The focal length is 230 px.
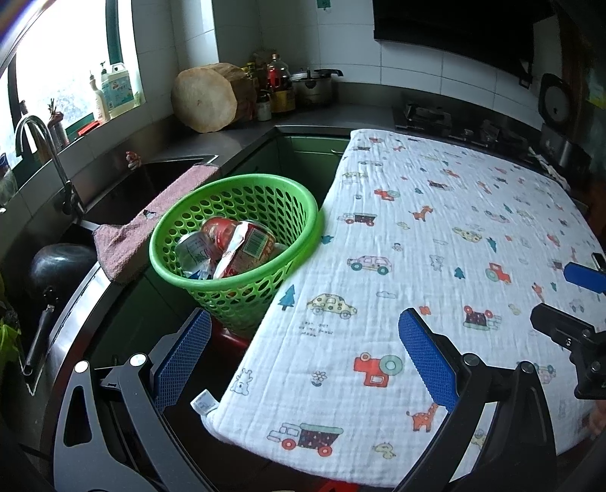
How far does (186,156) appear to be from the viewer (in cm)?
64.8

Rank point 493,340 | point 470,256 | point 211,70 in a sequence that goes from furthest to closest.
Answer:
1. point 211,70
2. point 470,256
3. point 493,340

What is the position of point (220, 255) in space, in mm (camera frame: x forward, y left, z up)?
(370, 140, -19)

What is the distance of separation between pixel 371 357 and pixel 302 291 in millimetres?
102

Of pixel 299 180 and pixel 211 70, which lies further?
pixel 299 180

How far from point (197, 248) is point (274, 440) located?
0.970 ft

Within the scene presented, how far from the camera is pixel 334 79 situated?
3.358 feet

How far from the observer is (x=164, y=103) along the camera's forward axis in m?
0.77

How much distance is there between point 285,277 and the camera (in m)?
0.27

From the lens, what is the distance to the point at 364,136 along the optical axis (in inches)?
23.54

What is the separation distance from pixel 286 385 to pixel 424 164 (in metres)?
0.52

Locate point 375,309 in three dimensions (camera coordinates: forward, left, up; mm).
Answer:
(231, -73, -68)

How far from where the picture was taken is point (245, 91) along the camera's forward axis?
70.3cm

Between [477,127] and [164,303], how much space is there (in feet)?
4.75

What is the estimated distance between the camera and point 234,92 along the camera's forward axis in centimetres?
67.5

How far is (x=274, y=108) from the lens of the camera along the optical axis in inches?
34.80

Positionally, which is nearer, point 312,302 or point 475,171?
point 312,302

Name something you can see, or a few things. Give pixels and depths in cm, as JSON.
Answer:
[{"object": "basket", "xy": [307, 241], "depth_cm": 29.4}]
